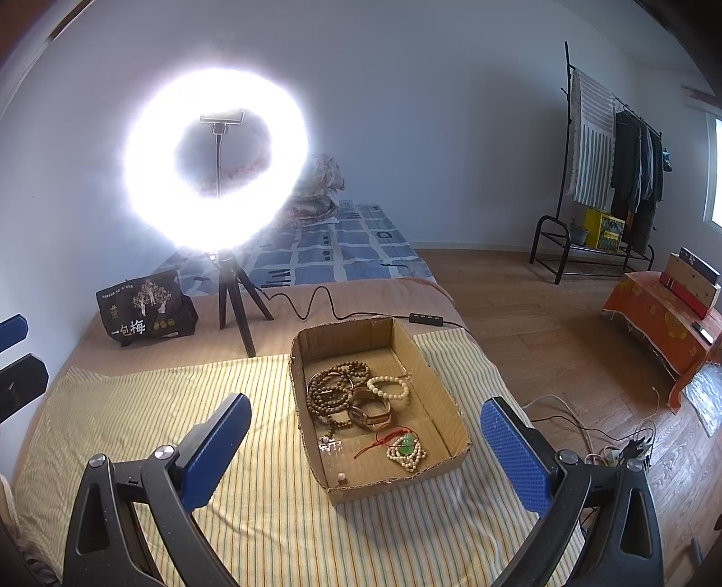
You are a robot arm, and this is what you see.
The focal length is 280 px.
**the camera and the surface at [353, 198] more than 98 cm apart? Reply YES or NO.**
YES

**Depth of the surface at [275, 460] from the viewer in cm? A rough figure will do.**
30

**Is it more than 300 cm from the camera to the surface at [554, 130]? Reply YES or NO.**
NO

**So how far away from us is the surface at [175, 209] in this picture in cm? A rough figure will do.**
33

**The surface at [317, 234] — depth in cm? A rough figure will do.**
110

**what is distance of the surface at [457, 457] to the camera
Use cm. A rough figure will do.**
25

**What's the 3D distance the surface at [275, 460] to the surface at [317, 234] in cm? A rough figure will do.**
95

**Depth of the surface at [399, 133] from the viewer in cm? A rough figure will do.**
143

